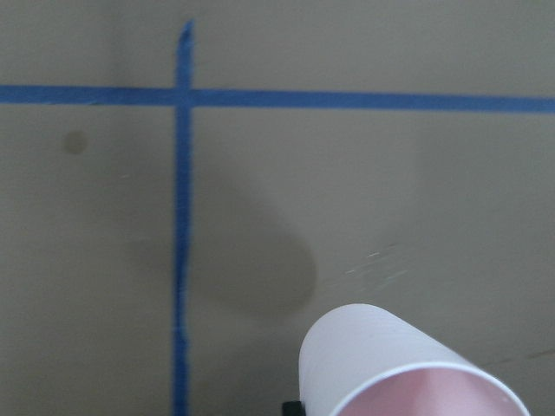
> Where along the depth axis is pixel (386, 172), counting from the camera in m?
About 0.257 m
> What is the true 3D distance from pixel (105, 327) to pixel (418, 293) in m?
About 0.200 m
> From where this photo was taken, how far away is pixel (122, 164) in m?
About 0.235 m
> How much distance separates the camera from pixel (244, 108) in m?
About 0.241 m
> Measure how far pixel (184, 227) and pixel (386, 172) are from each other. Answer in m.
About 0.131 m
> How long would a straight line from pixel (244, 108) to pixel (122, 164) be in m?
About 0.078 m
> How far does pixel (105, 327) lie from the point of view of this shot in m?
About 0.243 m
